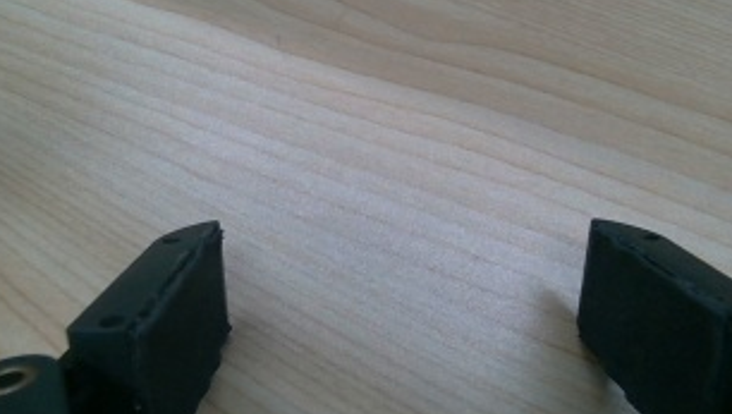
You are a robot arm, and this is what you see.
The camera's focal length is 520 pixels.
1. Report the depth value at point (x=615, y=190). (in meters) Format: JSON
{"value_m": 0.125}
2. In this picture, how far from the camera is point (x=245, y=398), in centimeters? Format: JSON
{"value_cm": 9.8}
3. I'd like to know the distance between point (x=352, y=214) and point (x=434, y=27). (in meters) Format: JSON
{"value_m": 0.068}
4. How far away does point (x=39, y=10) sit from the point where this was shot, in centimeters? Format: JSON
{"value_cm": 15.4}
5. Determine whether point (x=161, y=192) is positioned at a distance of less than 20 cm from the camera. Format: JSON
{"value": true}
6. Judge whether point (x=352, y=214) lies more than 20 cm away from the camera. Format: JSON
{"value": false}
